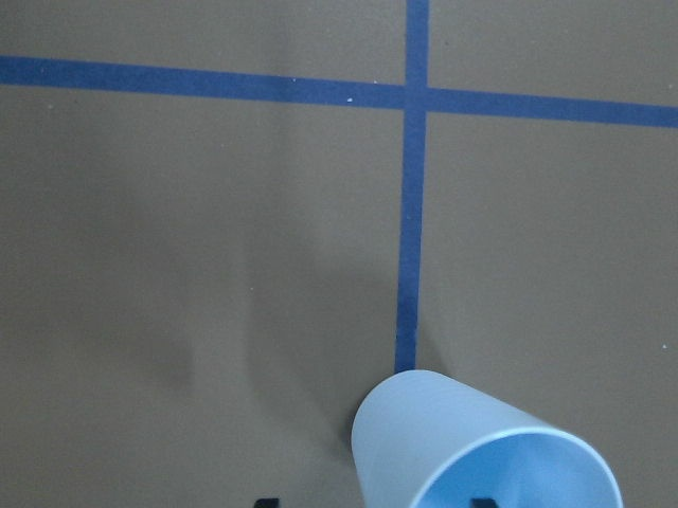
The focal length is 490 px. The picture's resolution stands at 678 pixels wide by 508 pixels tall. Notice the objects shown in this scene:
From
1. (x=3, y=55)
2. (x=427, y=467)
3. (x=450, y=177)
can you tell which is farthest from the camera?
(x=450, y=177)

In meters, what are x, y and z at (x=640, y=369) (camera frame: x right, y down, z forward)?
(0.153, 0.058, 0.249)

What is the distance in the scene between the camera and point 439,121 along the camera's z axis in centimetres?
21.1

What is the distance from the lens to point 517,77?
0.217m

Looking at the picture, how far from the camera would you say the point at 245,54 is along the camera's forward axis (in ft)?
0.628

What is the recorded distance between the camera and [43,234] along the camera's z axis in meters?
0.183

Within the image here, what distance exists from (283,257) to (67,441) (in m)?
0.112

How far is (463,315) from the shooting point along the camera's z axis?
0.735 feet

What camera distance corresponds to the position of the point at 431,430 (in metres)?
0.157

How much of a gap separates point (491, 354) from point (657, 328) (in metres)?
0.093

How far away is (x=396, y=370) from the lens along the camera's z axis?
0.220 meters

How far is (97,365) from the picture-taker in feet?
0.632

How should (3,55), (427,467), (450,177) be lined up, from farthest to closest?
(450,177)
(3,55)
(427,467)

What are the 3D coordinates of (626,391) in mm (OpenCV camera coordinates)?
(146, 68, 248)

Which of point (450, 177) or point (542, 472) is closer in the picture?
point (542, 472)

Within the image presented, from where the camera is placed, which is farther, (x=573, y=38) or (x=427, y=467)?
(x=573, y=38)

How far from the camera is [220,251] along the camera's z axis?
0.198 m

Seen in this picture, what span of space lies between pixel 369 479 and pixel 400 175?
4.73 inches

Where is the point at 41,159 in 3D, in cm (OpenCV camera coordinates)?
(-10.9, -3.6, 18.1)

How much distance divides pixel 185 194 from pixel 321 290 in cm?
6.7

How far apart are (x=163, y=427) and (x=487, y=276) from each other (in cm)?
15.4

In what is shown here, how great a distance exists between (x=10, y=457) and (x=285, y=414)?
0.352ft
